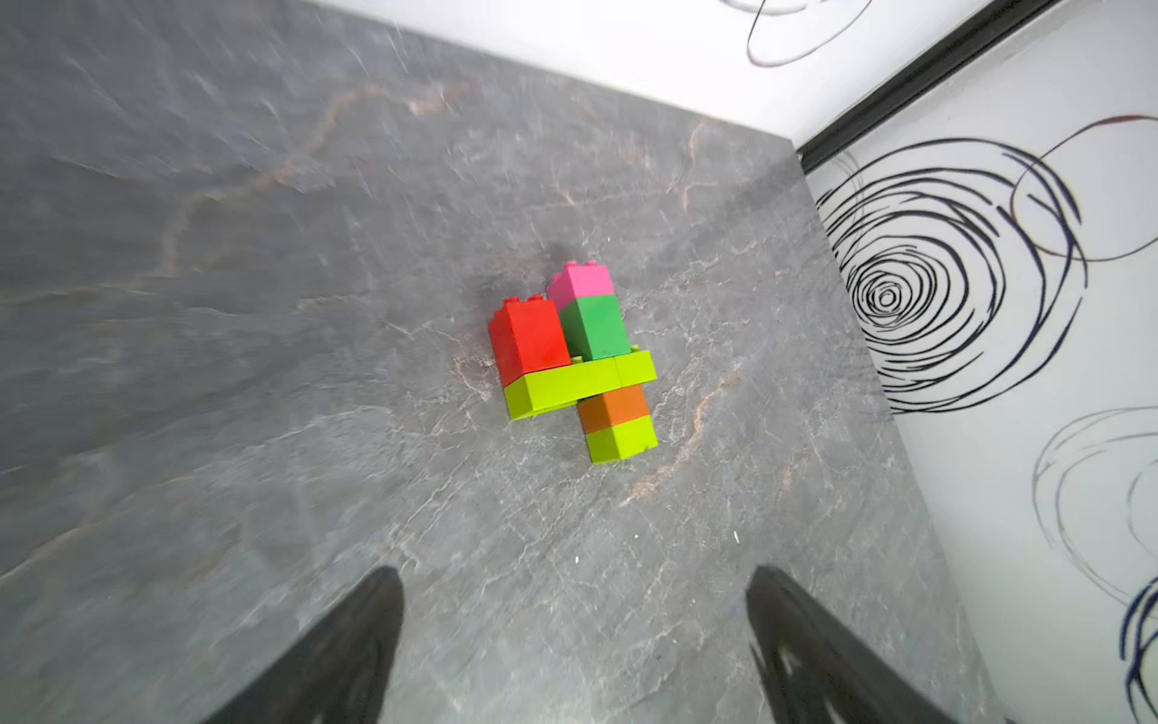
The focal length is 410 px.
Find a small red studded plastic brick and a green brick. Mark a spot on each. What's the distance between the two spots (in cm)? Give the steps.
Small red studded plastic brick: at (528, 342), depth ≈ 22.7 cm
Green brick: at (593, 318), depth ≈ 25.6 cm
Offset across the image ≈ 4.1 cm
Depth offset = 25.6 - 22.7 = 2.9 cm
Total distance = sqrt(offset across the image^2 + depth offset^2) = sqrt(4.1^2 + 2.9^2) = 5.0 cm
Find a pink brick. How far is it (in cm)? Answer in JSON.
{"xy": [585, 280], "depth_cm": 26.0}
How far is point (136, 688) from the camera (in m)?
0.144
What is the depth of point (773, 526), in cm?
33.4
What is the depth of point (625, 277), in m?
0.323
